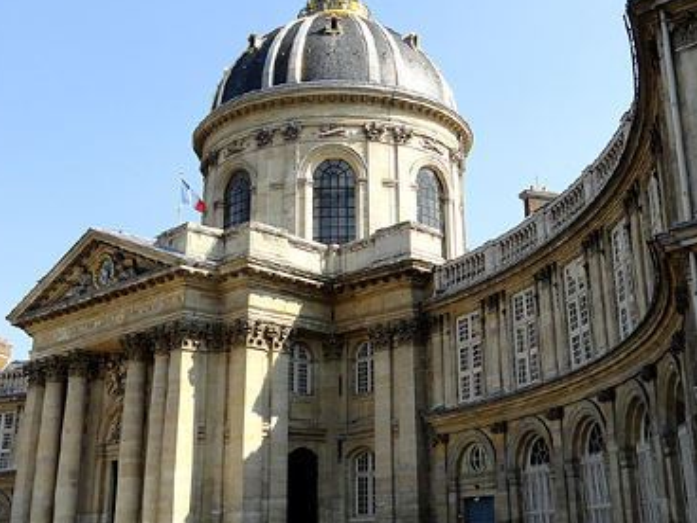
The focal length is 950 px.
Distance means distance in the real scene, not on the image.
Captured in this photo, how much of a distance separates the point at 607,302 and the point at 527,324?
5.03 metres

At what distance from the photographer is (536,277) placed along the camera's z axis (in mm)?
27646

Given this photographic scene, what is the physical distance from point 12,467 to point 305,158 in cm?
2031

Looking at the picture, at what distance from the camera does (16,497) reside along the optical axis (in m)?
36.8

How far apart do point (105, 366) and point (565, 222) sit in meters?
18.5

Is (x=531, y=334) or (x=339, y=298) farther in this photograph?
(x=339, y=298)

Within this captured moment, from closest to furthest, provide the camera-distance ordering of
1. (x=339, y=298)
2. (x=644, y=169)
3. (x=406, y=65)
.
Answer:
(x=644, y=169) → (x=339, y=298) → (x=406, y=65)

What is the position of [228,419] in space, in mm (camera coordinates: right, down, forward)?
(-3851, 5122, 31488)

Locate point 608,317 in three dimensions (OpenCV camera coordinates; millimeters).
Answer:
(6587, 1421, 23490)

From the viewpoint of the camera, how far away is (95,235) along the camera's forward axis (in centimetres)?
3541

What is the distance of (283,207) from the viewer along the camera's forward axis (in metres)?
39.5

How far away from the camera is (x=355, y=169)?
39923mm

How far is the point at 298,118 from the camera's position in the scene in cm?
4050

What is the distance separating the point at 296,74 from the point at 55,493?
62.9ft

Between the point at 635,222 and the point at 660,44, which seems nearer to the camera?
the point at 660,44

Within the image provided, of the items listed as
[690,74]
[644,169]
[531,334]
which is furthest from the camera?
[531,334]

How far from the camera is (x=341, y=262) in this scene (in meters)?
35.4

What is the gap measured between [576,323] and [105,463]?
1860 cm

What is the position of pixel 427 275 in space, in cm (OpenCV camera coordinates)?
(276, 49, 3301)

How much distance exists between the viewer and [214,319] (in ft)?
106

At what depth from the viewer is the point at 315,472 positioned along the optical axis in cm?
3342

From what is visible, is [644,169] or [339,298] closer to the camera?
[644,169]

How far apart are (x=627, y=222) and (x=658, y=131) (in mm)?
5091
